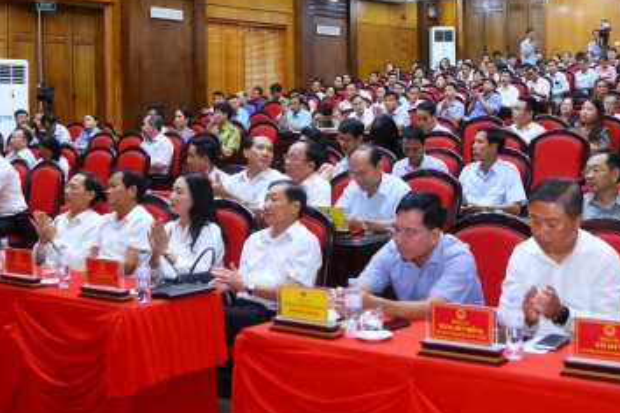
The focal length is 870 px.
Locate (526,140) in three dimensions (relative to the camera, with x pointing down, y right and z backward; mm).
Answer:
(-484, 1599, -6307)

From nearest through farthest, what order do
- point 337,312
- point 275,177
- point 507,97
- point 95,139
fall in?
point 337,312 → point 275,177 → point 95,139 → point 507,97

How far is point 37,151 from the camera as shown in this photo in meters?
8.50

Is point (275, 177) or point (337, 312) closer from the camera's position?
point (337, 312)

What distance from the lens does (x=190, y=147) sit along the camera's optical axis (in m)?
4.99

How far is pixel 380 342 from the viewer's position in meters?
2.27

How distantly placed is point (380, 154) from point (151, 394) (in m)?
2.07

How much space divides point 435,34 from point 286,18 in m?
4.05

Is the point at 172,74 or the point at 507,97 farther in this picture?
the point at 172,74

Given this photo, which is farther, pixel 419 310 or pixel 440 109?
pixel 440 109

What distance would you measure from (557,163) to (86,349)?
3277 millimetres

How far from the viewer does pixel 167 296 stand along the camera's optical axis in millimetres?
2921

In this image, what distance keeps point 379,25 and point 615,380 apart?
13.8 m

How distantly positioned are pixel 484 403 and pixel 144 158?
4.91 m

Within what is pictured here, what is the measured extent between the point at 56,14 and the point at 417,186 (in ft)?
25.3

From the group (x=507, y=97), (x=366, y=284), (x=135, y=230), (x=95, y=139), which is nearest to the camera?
(x=366, y=284)

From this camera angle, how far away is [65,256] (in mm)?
3433

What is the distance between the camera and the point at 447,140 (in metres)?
5.99

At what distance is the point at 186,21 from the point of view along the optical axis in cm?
1177

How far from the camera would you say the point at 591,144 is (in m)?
5.49

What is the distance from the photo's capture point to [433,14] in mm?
16700

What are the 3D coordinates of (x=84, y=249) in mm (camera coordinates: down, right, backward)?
(185, -999, -4009)

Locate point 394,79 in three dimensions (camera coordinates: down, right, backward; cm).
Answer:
(-188, 126, -1270)
